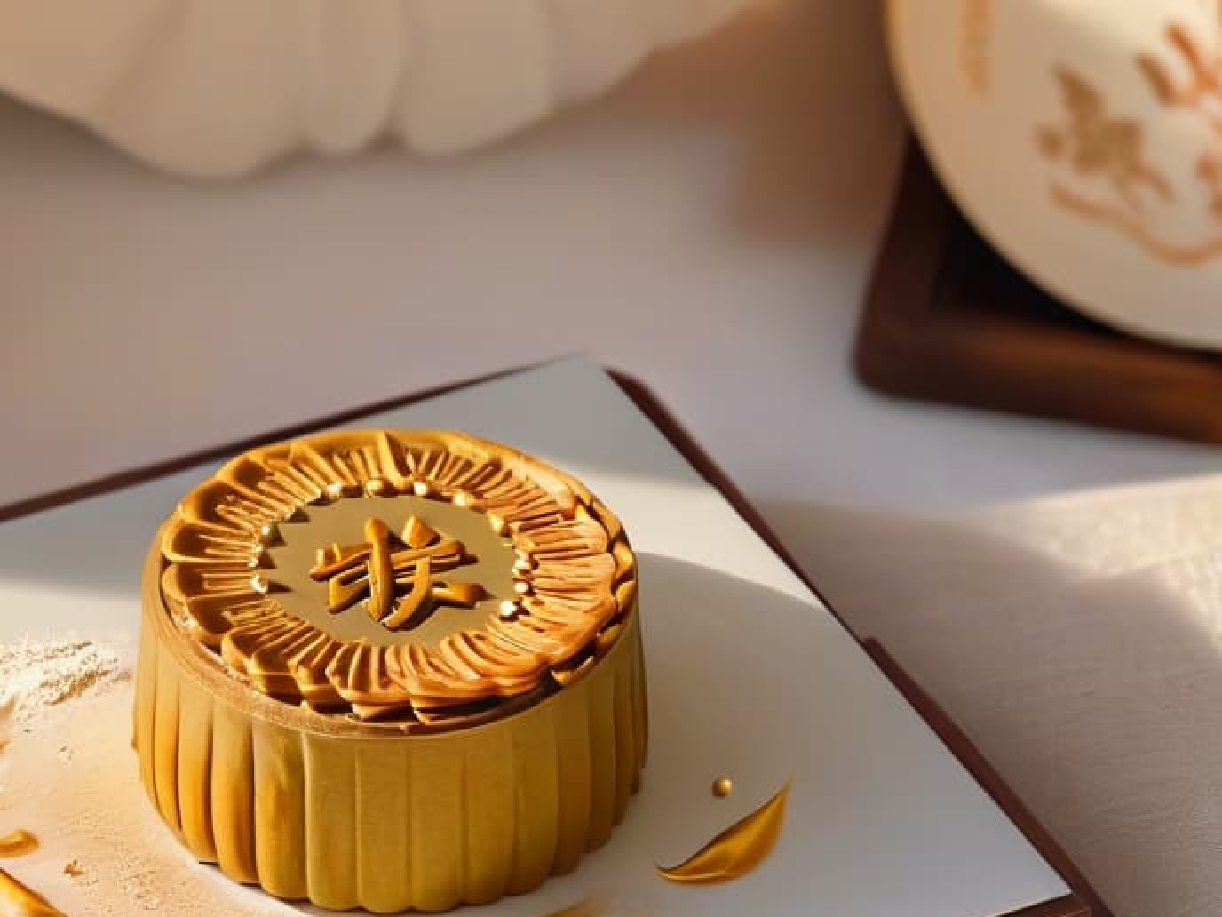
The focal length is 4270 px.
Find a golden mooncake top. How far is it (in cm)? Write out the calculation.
Pixel: (396, 574)
Edge pixels: (164, 562), (633, 585)
Span in the image = sqrt((633 - 164)^2 + (585 - 562)^2) = 470 px
Actual span: about 6.0 cm
Distance from the camera = focal length * actual span / span in the image = 4270 * 6.0 / 470 = 54.5 cm
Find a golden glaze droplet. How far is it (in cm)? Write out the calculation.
Pixel: (734, 846)
Edge pixels: (666, 880), (791, 788)
Span in the image = sqrt((791 - 666)^2 + (880 - 788)^2) = 155 px
Actual span: about 2.0 cm
Distance from the camera = focal length * actual span / span in the image = 4270 * 2.0 / 155 = 55.1 cm
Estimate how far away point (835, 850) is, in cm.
55.0
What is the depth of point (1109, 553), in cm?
63.5
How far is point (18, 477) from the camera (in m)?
0.660
